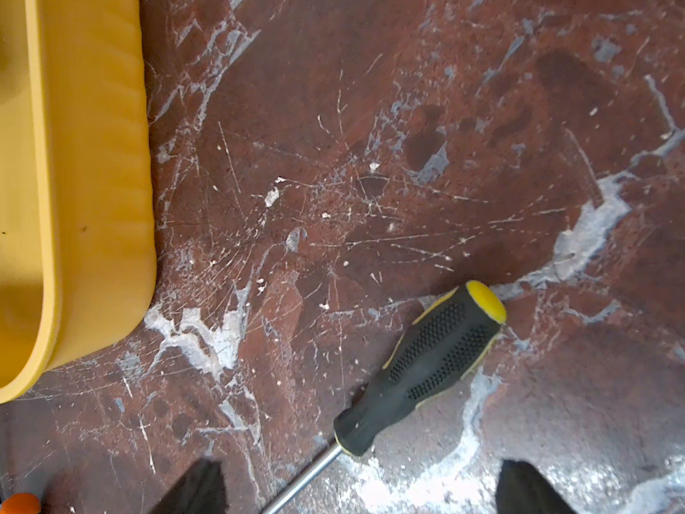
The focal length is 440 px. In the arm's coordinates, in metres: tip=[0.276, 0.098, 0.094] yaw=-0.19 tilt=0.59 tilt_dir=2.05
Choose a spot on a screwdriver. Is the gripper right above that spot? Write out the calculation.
Screwdriver: pixel (448, 337)
Going straight down, the gripper lands at: (430, 379)
Error right in the image ~ 0.006 m
Error up in the image ~ 0.015 m
Image right, in the arm's axes = (cos(yaw), sin(yaw)) = (cos(-0.19), sin(-0.19)) = (0.982, -0.189)
Image up, in the arm's axes = (-sin(yaw), cos(yaw)) = (0.189, 0.982)
Move = error right * image right + error up * image up = 0.006 * (0.982, -0.189) + 0.015 * (0.189, 0.982) = (0.009, 0.014) m
Target = tip + move = (0.276, 0.098) + (0.009, 0.014) = (0.285, 0.112) m
Distance to move = sqrt(0.009**2 + 0.014**2) = 0.017 m
Lined up (within 0.02 m)? 0.017 < 0.02, so yes
